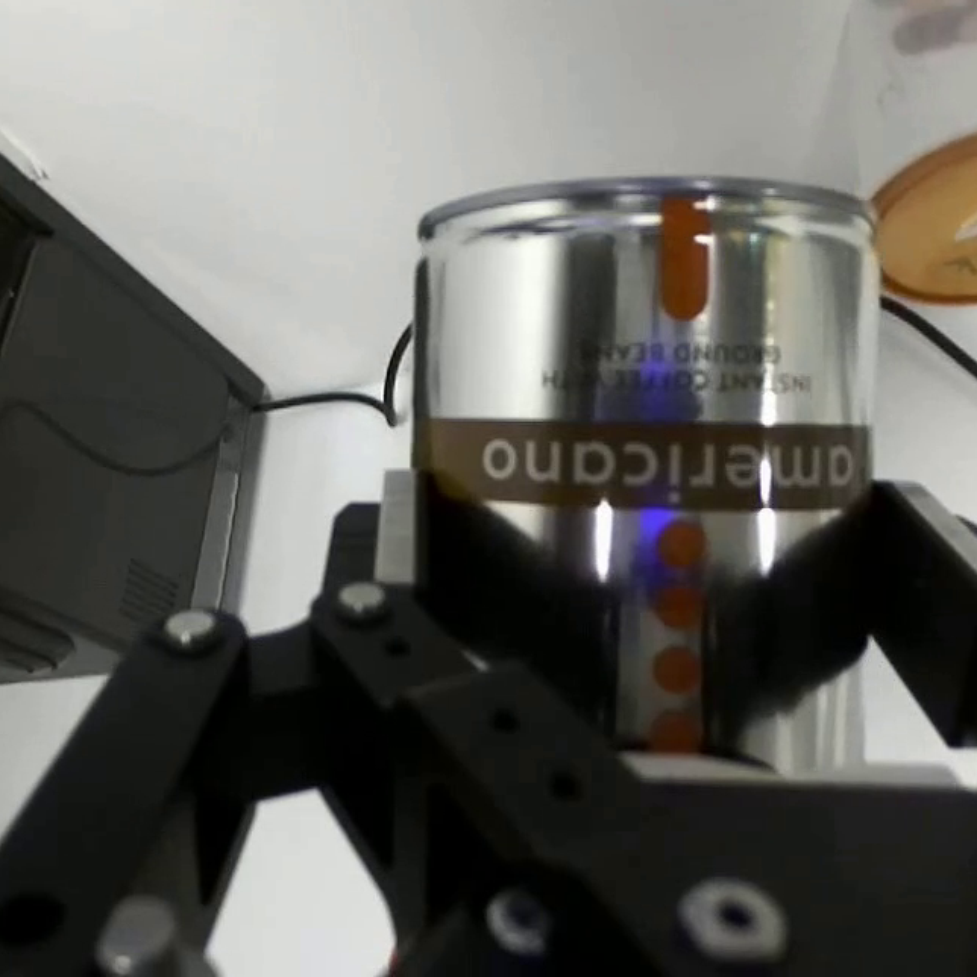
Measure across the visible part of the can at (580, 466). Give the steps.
True size ≈ 6.7 cm
Endpoints: (413, 460), (869, 479)
Size in the image = √((869 - 413)² + (479 - 460)²) = 456 px
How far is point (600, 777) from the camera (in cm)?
8.8
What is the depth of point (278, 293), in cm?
69.7
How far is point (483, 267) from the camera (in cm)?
15.0
